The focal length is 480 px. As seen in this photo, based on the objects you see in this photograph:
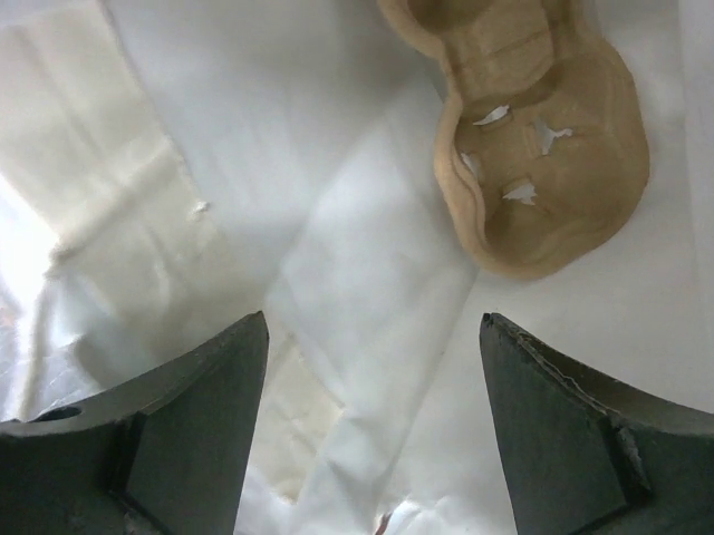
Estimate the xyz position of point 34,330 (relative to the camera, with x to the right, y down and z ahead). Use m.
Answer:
(-0.169, 0.033, 0.259)

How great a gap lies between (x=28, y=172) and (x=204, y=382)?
20.3cm

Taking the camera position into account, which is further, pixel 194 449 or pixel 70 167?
pixel 70 167

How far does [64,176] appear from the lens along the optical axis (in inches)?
9.47

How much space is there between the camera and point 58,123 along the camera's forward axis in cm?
23.6

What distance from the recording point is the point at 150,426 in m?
0.074

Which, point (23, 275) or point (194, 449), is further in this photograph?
point (23, 275)

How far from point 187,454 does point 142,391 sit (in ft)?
0.046

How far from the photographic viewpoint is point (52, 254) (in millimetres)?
244

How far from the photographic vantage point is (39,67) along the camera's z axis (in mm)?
229

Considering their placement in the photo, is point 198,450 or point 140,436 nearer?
point 140,436

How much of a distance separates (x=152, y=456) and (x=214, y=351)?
0.036 meters

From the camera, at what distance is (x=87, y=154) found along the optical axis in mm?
241

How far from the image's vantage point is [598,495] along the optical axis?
0.068 metres

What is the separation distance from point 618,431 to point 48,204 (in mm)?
264

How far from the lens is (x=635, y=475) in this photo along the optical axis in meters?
0.059

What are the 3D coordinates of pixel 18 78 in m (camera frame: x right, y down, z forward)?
(-0.156, -0.087, 0.229)
